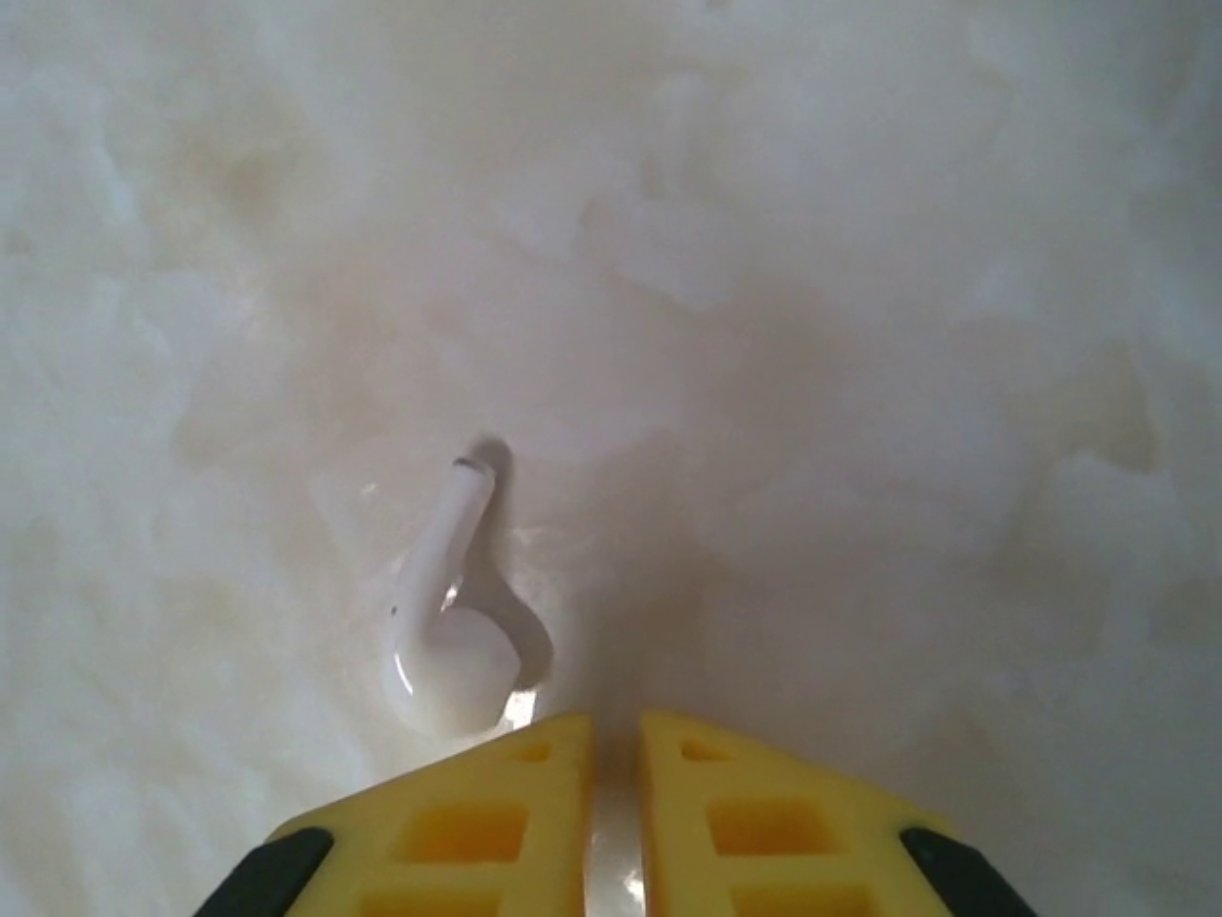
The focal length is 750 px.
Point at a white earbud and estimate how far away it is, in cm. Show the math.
Position in the image: (451, 673)
Edge pixels: (453, 465), (453, 732)
Span in the image = 732 − 465 = 267 px
True span ≈ 3.4 cm
Depth = focal length × true span ÷ span in the image = 750 × 3.4 ÷ 267 = 9.6 cm
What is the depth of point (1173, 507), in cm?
7.8
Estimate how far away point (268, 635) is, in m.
0.106
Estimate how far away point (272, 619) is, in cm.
10.5
